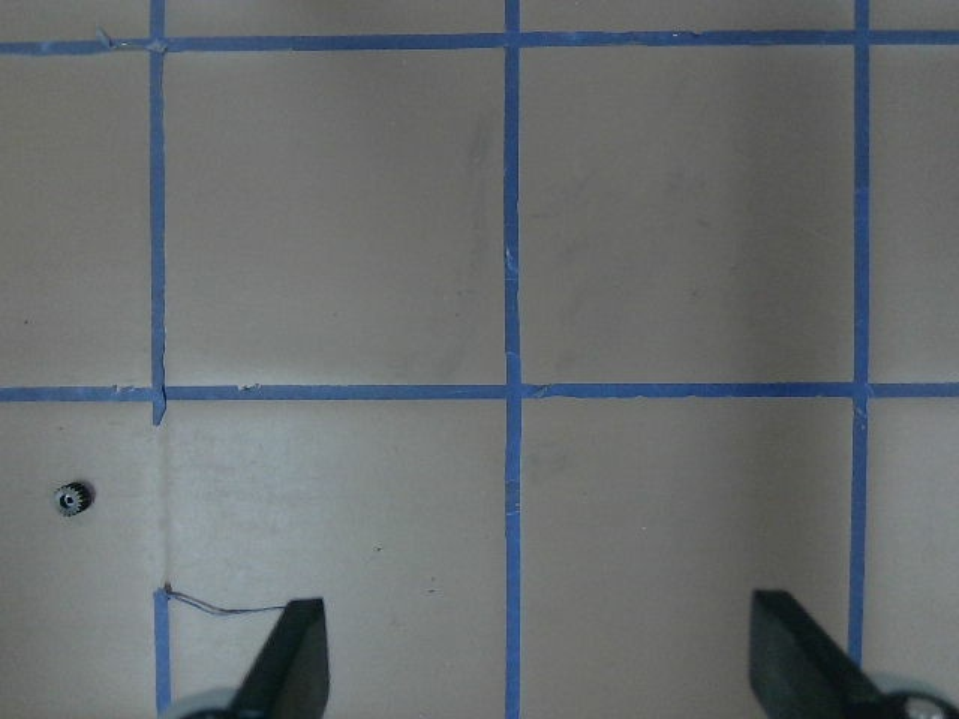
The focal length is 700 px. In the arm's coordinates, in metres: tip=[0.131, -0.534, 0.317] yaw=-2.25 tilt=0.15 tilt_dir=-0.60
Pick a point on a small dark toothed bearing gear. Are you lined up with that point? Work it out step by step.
Small dark toothed bearing gear: pixel (75, 498)
Spot straight below the gripper: (508, 458)
Gap right in the image ≈ -0.298 m
Gap up in the image ≈ -0.022 m
Image right, in the arm's axes = (cos(yaw), sin(yaw)) = (cos(-2.25), sin(-2.25)) = (-0.628, -0.778)
Image up, in the arm's axes = (-sin(yaw), cos(yaw)) = (0.778, -0.628)
Move = gap right × image right + gap up × image up = -0.298 × (-0.628, -0.778) + (-0.022) × (0.778, -0.628) = (0.170, 0.246) m
Target = tip + move = (0.131, -0.534) + (0.170, 0.246) = (0.301, -0.288) m
Length of the move = √(0.170² + 0.246²) = 0.299 m
Lined up (within 0.02 m)? 0.299 ≥ 0.02, so no
